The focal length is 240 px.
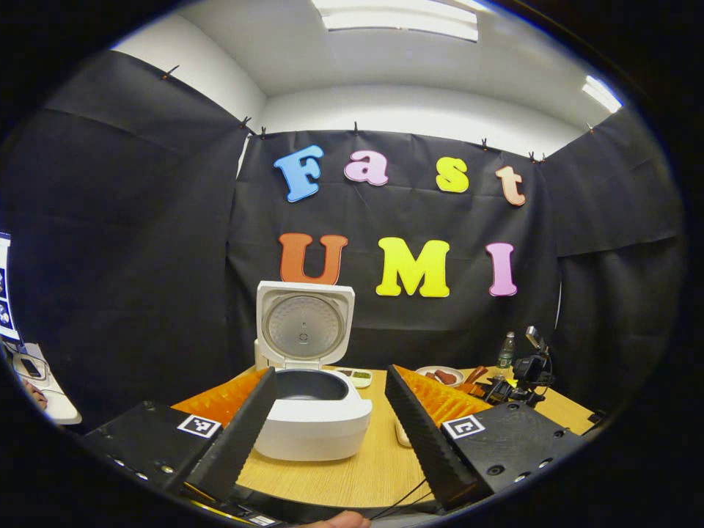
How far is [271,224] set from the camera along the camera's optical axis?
3.296 feet

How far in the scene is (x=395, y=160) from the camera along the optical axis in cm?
104.6

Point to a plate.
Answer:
(457,373)

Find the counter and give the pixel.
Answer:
(356, 477)

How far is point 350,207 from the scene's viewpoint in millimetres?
1019

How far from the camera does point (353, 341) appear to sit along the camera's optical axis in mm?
926

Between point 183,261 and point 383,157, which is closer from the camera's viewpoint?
point 183,261

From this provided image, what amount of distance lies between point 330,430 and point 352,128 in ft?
4.680

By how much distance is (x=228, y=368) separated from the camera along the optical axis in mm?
874

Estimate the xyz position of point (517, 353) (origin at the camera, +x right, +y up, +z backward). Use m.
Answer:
(0.791, -0.474, -0.825)

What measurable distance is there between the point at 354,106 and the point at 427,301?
1.686 m

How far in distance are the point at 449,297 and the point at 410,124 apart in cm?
129.2

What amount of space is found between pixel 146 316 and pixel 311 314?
0.609 m

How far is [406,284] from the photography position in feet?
3.181

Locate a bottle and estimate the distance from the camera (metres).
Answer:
(506, 352), 0.635 metres

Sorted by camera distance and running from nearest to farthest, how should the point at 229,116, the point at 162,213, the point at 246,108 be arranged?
the point at 162,213 → the point at 229,116 → the point at 246,108

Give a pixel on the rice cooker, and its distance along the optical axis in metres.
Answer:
(311, 422), 0.270 metres

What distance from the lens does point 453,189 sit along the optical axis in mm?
997

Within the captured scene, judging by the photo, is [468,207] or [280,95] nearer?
[468,207]

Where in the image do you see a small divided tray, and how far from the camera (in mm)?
(358, 377), 747 mm

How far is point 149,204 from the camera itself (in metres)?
0.558

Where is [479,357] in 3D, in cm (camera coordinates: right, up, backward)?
(60.0, -48.5, -88.8)
